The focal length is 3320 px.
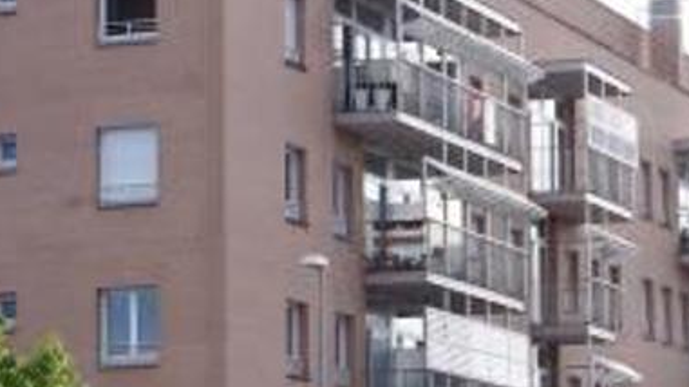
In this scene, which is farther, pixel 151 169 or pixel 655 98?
pixel 655 98

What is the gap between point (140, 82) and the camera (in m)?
56.1

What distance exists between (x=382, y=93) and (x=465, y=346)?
533 centimetres

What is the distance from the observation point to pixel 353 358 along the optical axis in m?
59.6

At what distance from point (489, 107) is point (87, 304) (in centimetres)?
1102

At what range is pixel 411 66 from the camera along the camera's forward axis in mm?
59832

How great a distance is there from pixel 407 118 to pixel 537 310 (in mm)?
11183

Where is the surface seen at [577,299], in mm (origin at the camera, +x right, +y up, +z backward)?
(4931, -2234, -70106)

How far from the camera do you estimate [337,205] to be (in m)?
59.3

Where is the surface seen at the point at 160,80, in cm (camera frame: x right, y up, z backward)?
(-309, 189, -5584)

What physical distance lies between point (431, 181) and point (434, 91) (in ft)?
5.53

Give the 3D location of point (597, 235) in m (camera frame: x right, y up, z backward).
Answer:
(5.40, -0.91, -70.82)

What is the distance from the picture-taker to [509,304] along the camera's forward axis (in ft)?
210

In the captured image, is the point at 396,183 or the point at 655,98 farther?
the point at 655,98

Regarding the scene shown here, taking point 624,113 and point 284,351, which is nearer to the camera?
point 284,351

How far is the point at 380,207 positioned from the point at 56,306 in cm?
740

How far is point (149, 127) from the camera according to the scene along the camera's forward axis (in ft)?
184

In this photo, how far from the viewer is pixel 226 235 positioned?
54858 mm

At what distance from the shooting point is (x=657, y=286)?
77174 millimetres

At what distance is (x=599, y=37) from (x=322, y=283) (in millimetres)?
24056

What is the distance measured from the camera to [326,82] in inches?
2309
